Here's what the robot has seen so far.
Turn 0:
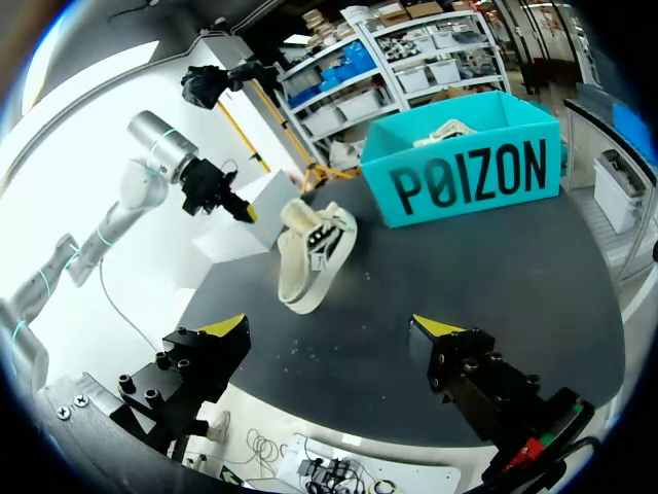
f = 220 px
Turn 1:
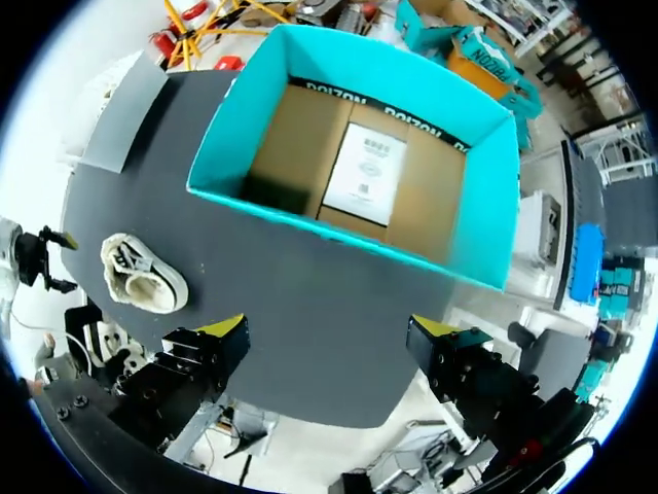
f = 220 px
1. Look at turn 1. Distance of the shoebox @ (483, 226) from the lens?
About 28.1 centimeters
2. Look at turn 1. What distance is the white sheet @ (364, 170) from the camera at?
About 35.3 centimeters
